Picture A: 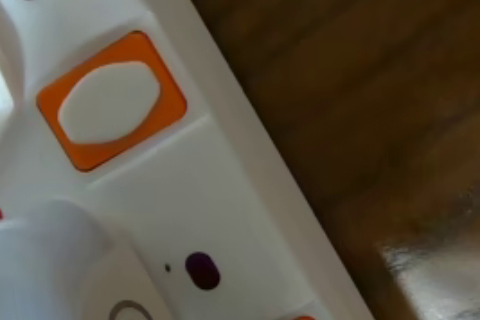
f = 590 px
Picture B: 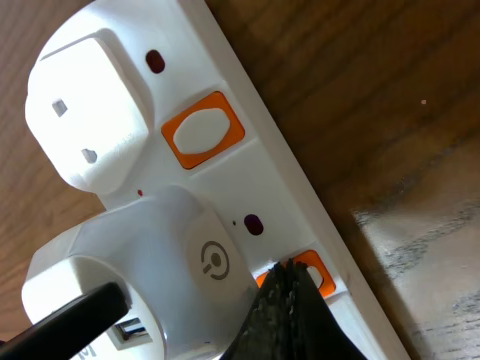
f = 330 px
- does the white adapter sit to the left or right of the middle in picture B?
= left
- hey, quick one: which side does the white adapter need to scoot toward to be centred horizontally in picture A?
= right
